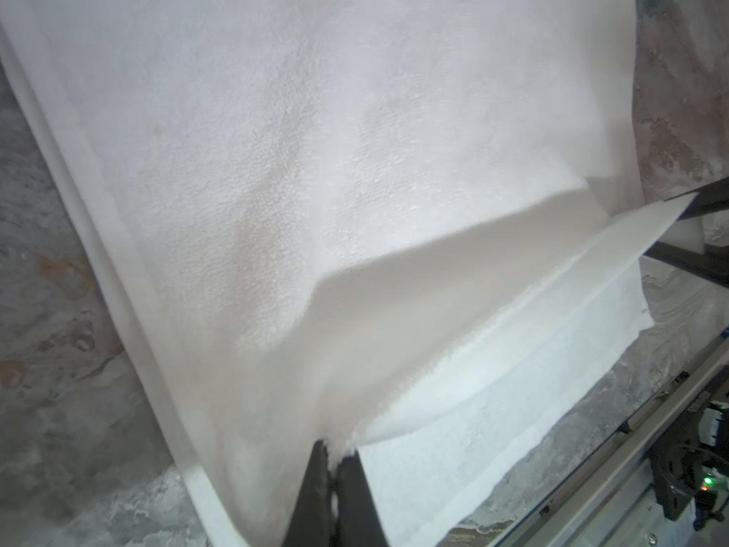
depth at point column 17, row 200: 9.0 cm.
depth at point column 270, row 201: 11.8 cm.
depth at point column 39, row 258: 9.2 cm.
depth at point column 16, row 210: 8.9 cm.
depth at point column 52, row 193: 9.4 cm.
